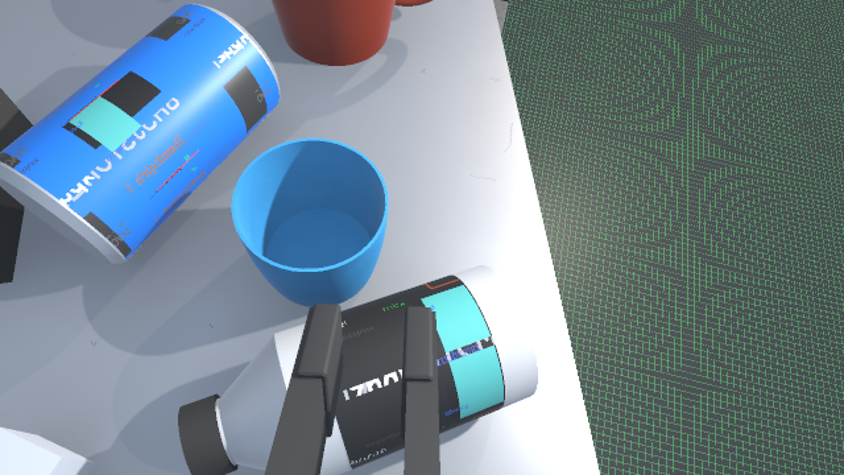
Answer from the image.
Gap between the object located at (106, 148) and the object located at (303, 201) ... 3 cm
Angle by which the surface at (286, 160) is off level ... 89 degrees
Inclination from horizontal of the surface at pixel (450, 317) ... 11 degrees
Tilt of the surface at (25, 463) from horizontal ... 0 degrees
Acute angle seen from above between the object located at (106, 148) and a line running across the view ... 59 degrees
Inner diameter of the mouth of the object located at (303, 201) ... 6 cm
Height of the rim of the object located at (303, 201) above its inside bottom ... 5 cm
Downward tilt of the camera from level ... 63 degrees
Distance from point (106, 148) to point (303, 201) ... 9 cm
